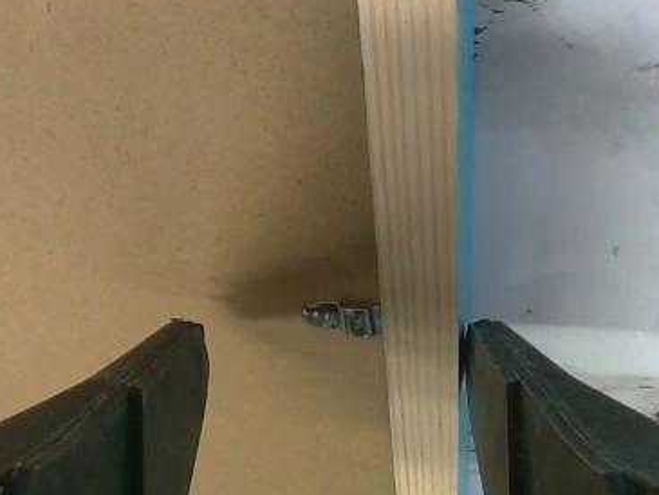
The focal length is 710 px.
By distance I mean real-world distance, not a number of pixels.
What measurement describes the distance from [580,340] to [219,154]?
3.43 inches

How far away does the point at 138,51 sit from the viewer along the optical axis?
138mm

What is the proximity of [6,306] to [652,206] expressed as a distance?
155 mm

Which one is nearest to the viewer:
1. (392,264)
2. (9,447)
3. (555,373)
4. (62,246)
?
(9,447)

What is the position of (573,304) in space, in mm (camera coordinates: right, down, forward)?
(52, 12, 149)

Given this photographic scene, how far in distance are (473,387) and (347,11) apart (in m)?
0.075

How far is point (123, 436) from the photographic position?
97 mm

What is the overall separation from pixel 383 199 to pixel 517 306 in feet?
0.157

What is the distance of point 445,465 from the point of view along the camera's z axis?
152 millimetres

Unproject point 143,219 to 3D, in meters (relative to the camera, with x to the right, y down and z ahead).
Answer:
(-0.041, -0.006, 0.159)

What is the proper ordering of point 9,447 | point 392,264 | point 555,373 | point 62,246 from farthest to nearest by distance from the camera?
point 62,246 > point 392,264 > point 555,373 > point 9,447

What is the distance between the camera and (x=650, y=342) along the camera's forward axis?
0.487ft

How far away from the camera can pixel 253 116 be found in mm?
138

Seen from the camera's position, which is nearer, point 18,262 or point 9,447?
point 9,447

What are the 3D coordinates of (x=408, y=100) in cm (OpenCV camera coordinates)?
(1.3, -2.4, 11.4)

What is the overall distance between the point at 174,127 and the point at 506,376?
0.082m

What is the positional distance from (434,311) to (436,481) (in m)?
0.046

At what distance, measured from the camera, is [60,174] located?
158mm

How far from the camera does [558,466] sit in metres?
0.081

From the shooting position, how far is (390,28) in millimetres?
109

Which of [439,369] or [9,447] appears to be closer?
[9,447]

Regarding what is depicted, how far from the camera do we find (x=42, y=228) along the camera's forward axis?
0.549 ft

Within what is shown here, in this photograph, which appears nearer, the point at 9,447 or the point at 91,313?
the point at 9,447
